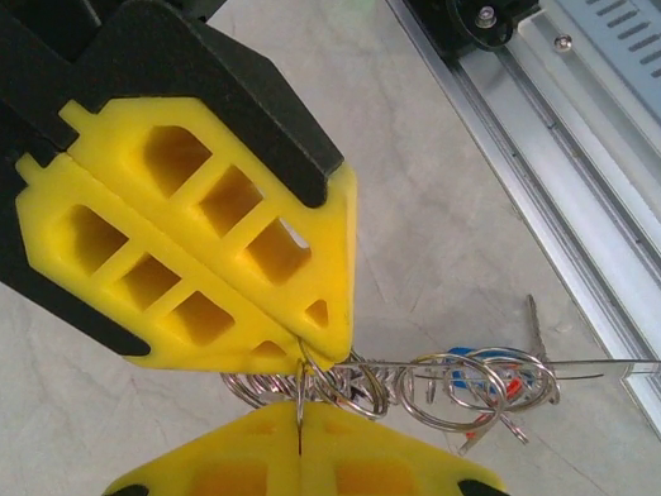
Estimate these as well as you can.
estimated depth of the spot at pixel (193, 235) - 8 cm
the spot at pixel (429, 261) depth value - 31 cm
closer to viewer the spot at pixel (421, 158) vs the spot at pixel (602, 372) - the spot at pixel (602, 372)
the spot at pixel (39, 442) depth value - 35 cm
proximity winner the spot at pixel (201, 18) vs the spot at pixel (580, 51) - the spot at pixel (201, 18)
